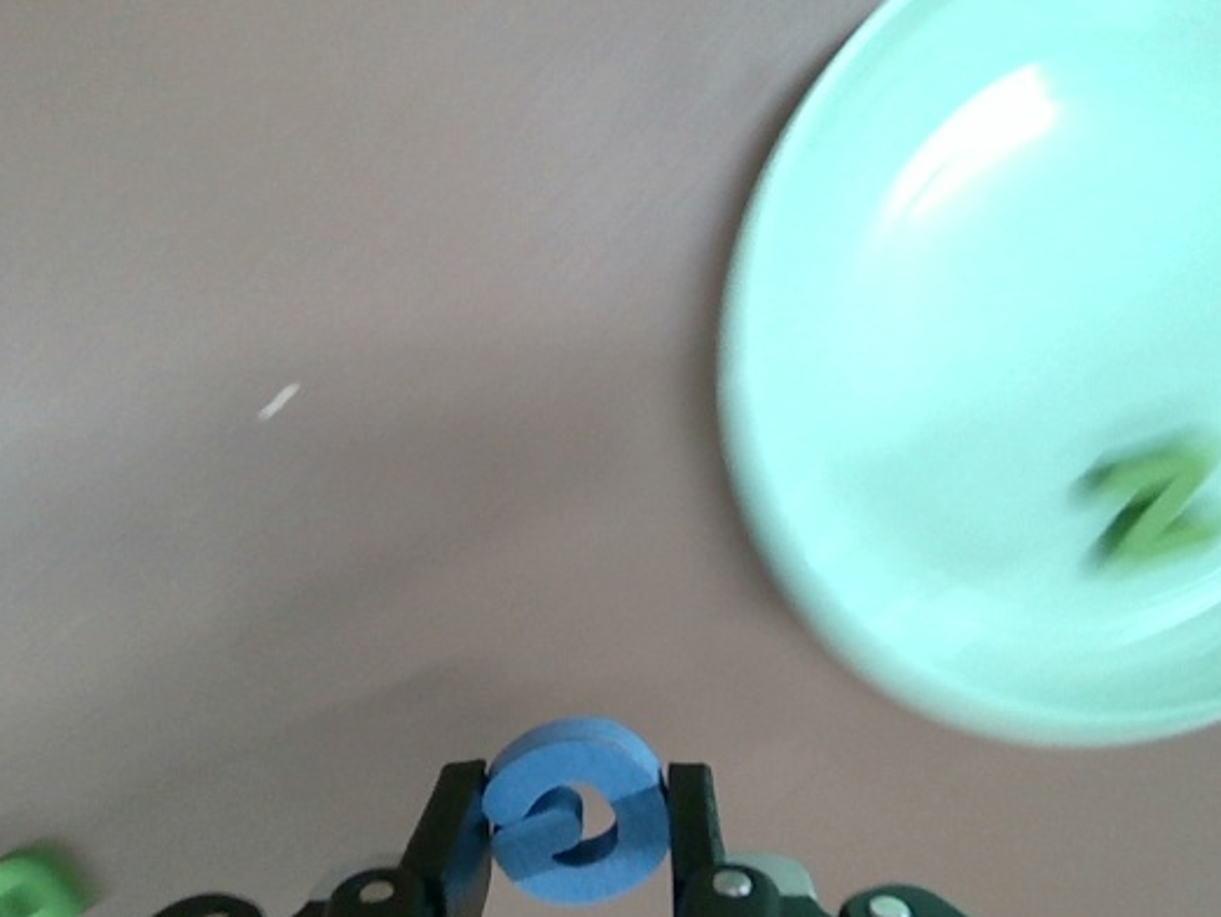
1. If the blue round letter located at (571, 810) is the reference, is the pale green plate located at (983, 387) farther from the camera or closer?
farther
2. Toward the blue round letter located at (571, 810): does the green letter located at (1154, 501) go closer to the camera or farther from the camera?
closer
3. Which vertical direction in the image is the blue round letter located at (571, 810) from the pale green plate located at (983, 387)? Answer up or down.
down
